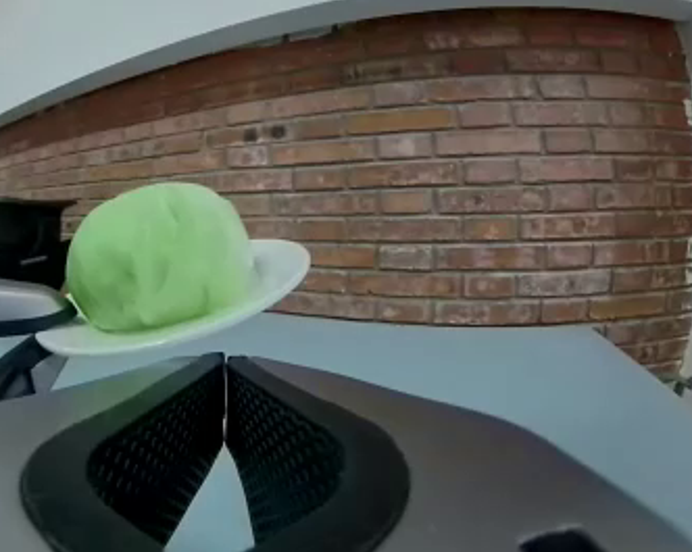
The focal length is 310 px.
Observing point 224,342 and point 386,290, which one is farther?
point 386,290

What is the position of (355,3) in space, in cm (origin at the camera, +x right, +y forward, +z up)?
(5.9, 47.6, 50.3)

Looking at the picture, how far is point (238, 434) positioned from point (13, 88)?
1353 mm

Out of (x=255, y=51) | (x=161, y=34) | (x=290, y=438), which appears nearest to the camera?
(x=290, y=438)

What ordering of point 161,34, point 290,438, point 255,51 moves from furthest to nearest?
1. point 255,51
2. point 161,34
3. point 290,438

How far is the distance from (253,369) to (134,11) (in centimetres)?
90.1

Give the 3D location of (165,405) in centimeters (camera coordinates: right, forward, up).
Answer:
(-4.5, 7.5, -3.7)

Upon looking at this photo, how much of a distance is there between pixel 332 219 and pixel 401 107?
0.282m

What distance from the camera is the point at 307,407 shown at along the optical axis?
0.277 ft

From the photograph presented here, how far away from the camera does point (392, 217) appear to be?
0.679 m

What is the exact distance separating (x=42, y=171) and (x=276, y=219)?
0.960 m

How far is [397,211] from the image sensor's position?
0.675 meters

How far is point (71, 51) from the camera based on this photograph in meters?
0.504

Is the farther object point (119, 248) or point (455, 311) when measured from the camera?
point (455, 311)

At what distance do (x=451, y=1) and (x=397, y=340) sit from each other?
667 millimetres

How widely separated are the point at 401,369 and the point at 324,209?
1.163 ft

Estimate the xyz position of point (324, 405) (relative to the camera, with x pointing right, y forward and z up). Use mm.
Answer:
(-5, 87, -35)

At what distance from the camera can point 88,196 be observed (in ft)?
2.440

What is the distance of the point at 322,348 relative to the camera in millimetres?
609

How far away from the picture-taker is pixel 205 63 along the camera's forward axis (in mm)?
621

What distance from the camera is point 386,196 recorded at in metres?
0.670

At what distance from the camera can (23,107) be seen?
582 millimetres

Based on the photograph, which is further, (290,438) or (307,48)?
(307,48)
